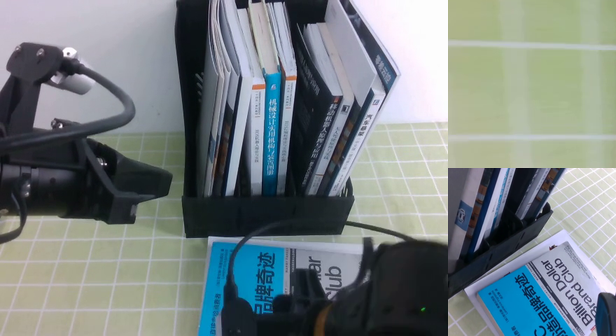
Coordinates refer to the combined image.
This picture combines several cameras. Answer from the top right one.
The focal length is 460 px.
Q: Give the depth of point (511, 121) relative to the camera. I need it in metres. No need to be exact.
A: 0.25
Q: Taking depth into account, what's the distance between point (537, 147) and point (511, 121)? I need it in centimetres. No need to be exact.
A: 2
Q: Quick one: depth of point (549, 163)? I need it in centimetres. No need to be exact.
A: 26
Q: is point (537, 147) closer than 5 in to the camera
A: no
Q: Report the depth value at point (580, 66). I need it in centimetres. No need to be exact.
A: 25
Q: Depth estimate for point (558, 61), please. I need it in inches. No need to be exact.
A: 10
